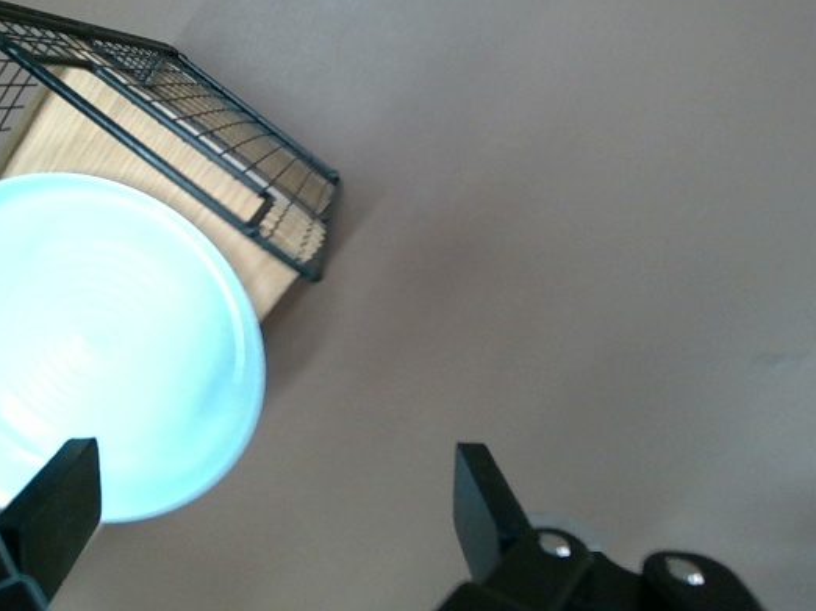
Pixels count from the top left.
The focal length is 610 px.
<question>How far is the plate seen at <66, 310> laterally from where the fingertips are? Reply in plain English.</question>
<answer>The side offset from the fingertips to the plate seen at <66, 310> works out to 11.6 cm to the left.</answer>
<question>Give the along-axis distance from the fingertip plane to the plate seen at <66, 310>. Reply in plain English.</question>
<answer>The gripper's remaining advance to be level with the plate seen at <66, 310> is 13.9 cm.</answer>
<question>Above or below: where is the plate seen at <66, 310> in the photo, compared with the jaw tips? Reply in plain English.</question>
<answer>In the photo, the plate seen at <66, 310> is above the jaw tips.</answer>
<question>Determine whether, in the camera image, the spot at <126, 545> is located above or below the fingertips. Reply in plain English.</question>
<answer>The spot at <126, 545> appears below the fingertips in the camera image.</answer>
